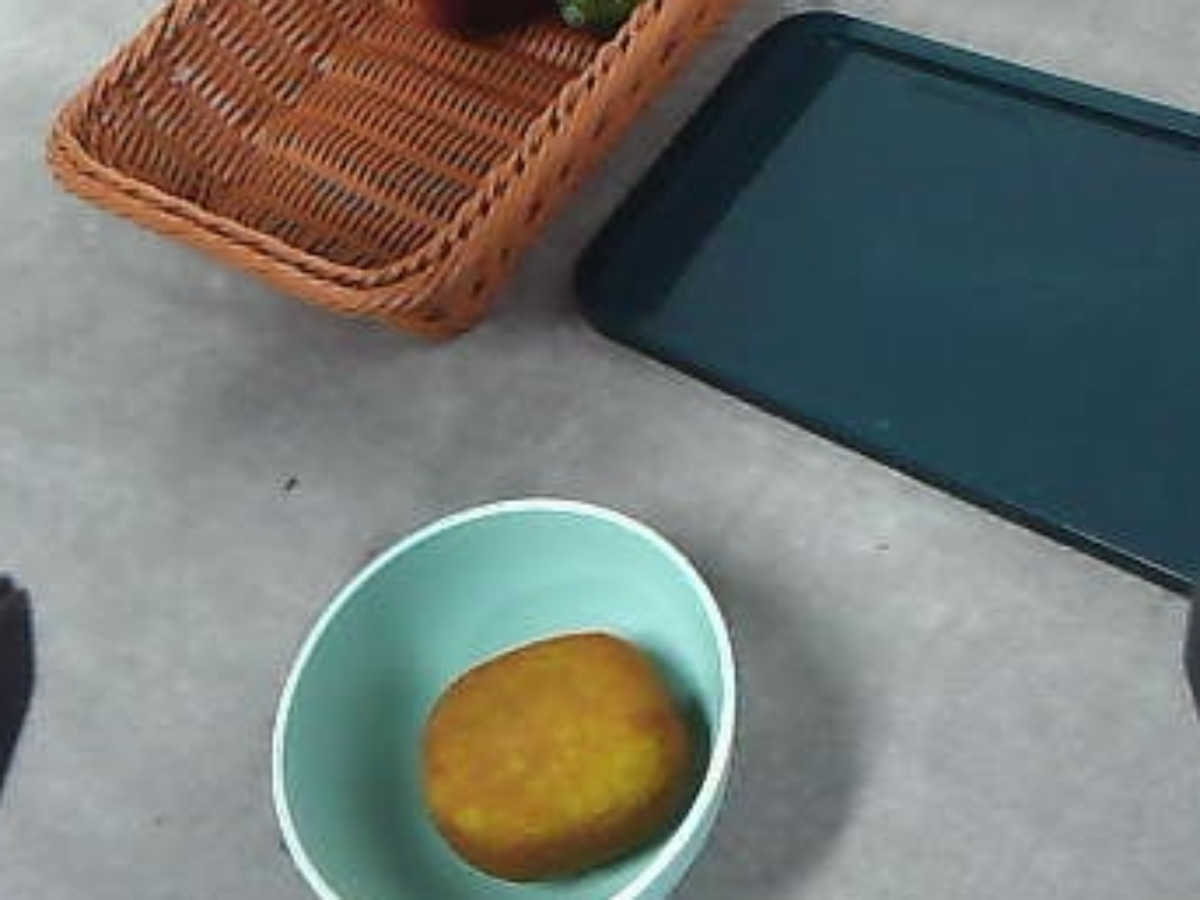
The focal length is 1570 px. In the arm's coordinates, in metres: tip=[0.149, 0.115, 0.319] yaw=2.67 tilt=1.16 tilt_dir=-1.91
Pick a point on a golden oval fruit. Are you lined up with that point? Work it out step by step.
Golden oval fruit: at (558, 758)
Going straight down, the gripper lands: below the picture
Offset right in the picture ≈ -0.083 m
Offset up in the picture ≈ 0.119 m
Picture right, in the arm's axes = (cos(yaw), sin(yaw)) = (cos(2.67), sin(2.67)) = (-0.891, 0.454)
Picture up, in the arm's axes = (-sin(yaw), cos(yaw)) = (-0.454, -0.891)
Move = offset right * picture right + offset up * picture up = -0.083 * (-0.891, 0.454) + 0.119 * (-0.454, -0.891) = (0.020, -0.144) m
New position = tip + move = (0.149, 0.115) + (0.020, -0.144) = (0.169, -0.029) m
Length of the move = sqrt(0.020^2 + (-0.144)^2) = 0.145 m
Lined up (within 0.02 m)? 0.145 >= 0.02, so no
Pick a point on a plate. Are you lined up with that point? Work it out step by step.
Plate: at (1058, 302)
Going straight down, the gripper lands: below the picture
Offset right in the picture ≈ 0.066 m
Offset up in the picture ≈ 0.267 m
Picture right, in the arm's axes = (cos(yaw), sin(yaw)) = (cos(2.67), sin(2.67)) = (-0.891, 0.454)
Picture up, in the arm's axes = (-sin(yaw), cos(yaw)) = (-0.454, -0.891)
Move = offset right * picture right + offset up * picture up = 0.066 * (-0.891, 0.454) + 0.267 * (-0.454, -0.891) = (-0.180, -0.208) m
New position = tip + move = (0.149, 0.115) + (-0.180, -0.208) = (-0.031, -0.093) m
Length of the move = sqrt((-0.180)^2 + (-0.208)^2) = 0.275 m
Lined up (within 0.02 m)? 0.275 >= 0.02, so no
